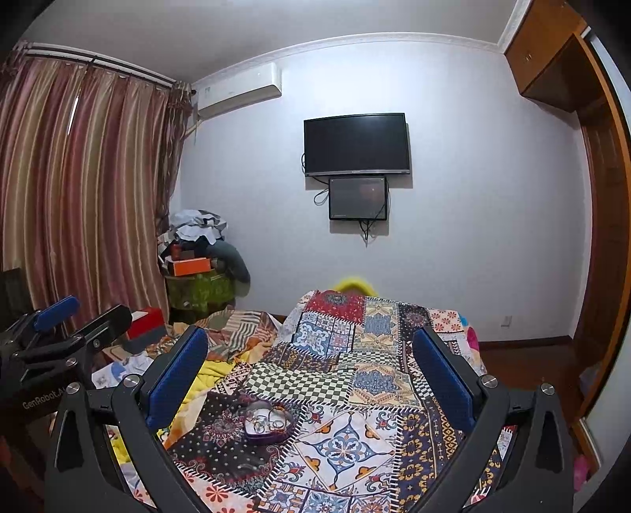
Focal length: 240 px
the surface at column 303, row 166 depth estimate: 1.7 m
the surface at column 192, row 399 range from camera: 0.5 m
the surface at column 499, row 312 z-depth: 1.4 m
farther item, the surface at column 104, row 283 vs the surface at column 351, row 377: the surface at column 104, row 283
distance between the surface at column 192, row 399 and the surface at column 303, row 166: 1.6 m
